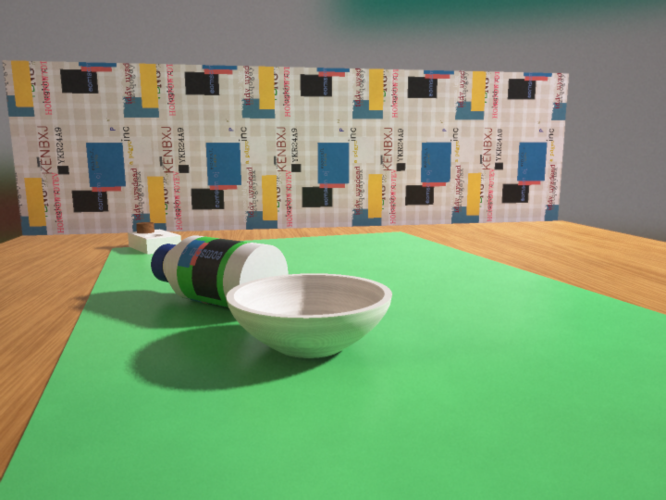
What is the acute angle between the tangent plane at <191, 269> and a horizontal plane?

76 deg

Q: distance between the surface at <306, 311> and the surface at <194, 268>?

3 inches

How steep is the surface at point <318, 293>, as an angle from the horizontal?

56 deg

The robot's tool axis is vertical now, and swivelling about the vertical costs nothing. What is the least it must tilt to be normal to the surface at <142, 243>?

89 deg

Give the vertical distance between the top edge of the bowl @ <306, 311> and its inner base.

1 inch

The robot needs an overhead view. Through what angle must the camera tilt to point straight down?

79 deg

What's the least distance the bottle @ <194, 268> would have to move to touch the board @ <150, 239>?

7 inches

